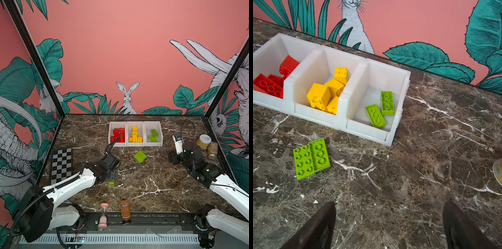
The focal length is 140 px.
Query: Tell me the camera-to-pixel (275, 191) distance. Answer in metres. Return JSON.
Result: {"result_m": 0.277}
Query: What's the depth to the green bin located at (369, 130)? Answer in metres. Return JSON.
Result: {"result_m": 0.305}
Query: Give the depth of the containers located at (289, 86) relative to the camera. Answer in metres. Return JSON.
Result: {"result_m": 0.311}
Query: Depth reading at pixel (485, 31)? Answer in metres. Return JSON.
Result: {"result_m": 0.380}
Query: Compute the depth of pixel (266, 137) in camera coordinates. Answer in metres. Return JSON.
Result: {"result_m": 0.332}
